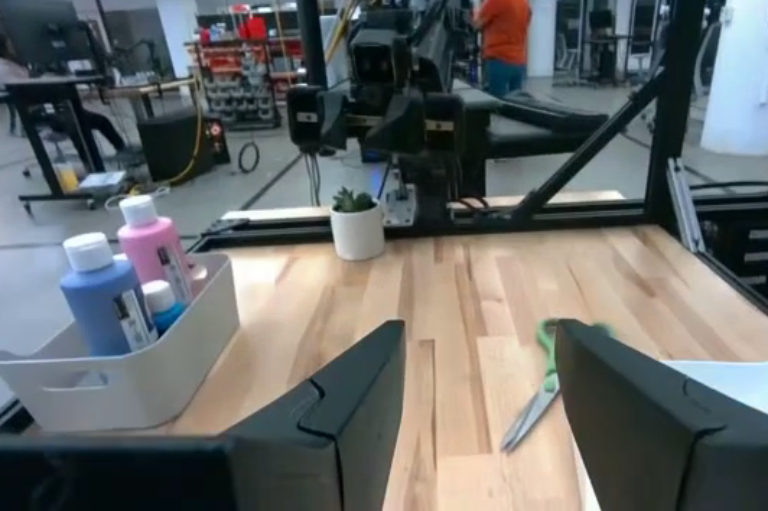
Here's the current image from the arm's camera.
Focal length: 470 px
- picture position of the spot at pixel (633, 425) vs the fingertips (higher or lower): lower
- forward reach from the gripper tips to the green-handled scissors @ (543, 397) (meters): 0.236
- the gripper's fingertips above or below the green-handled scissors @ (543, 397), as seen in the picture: above
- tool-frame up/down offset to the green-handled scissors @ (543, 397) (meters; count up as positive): -0.194
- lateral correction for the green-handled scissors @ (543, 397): right
